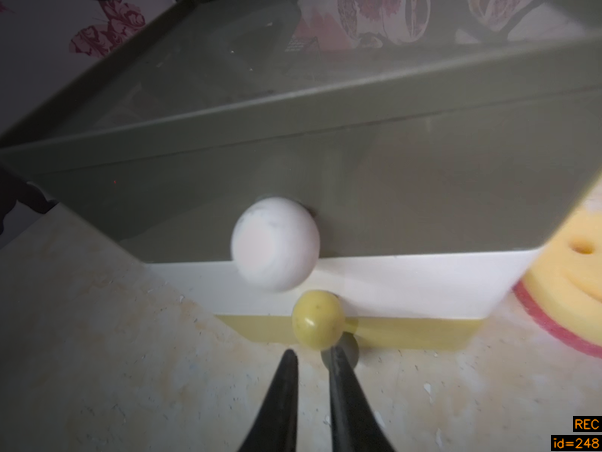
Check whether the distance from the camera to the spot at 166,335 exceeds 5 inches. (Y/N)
Y
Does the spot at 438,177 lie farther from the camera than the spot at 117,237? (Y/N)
N
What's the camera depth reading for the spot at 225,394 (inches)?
about 9.3 inches
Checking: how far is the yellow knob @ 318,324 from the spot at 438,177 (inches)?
about 3.4 inches
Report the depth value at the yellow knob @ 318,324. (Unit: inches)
about 5.0 inches
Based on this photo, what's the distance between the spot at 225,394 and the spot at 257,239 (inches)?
about 8.8 inches
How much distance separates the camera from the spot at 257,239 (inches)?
about 2.9 inches
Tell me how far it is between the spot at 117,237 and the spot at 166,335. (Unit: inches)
about 8.5 inches
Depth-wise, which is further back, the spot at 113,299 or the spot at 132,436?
the spot at 113,299
